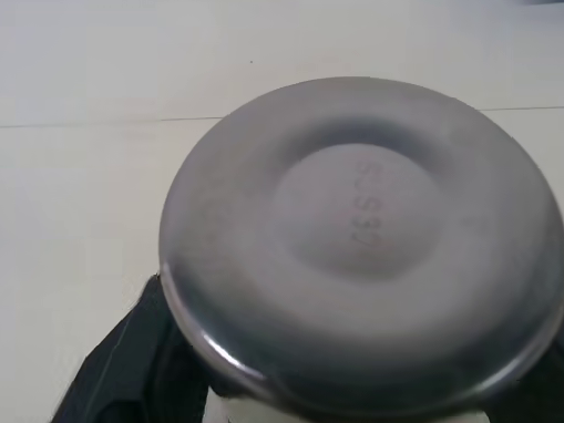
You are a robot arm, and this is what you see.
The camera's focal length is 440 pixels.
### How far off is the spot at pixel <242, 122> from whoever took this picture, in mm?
Its depth is about 69mm.

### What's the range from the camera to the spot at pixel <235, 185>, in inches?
Maybe 2.5in.

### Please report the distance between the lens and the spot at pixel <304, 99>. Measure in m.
Estimated at 0.070m.

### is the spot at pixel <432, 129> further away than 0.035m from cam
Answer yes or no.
Yes

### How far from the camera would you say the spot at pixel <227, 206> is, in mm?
It's 61mm away.

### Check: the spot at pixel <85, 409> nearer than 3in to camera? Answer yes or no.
Yes

